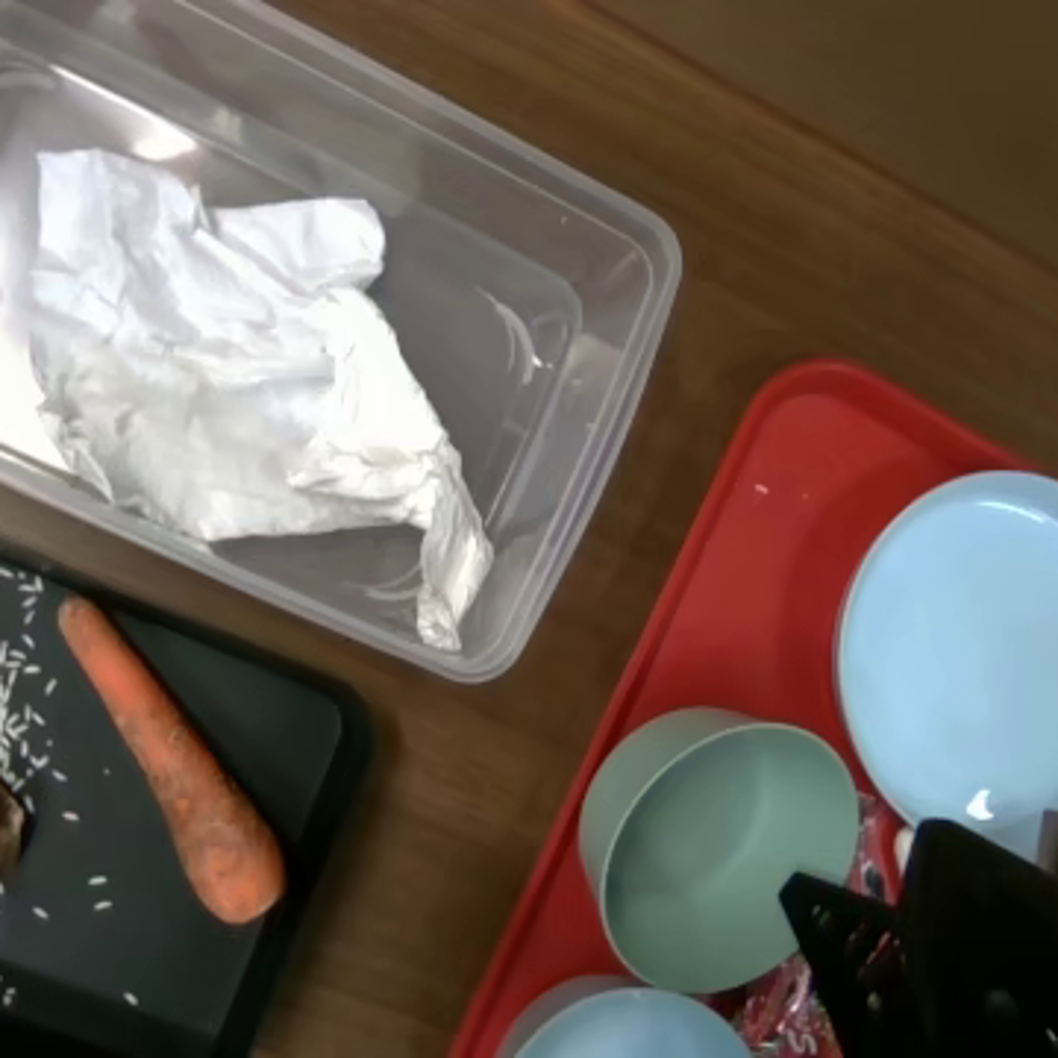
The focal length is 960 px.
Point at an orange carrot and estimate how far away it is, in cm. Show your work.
Pixel: (218, 833)
Endpoints: (108, 617), (260, 915)
Apparent span = sqrt((260 - 108)**2 + (915 - 617)**2) = 335 px
Real span ~ 13.5 cm
Distance from the camera = focal length * real span / apparent span = 960 * 13.5 / 335 = 38.7 cm
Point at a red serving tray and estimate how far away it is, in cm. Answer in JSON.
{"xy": [844, 445], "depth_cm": 46.7}
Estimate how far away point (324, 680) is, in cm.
41.4
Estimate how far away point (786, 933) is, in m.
0.41
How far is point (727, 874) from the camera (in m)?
0.43
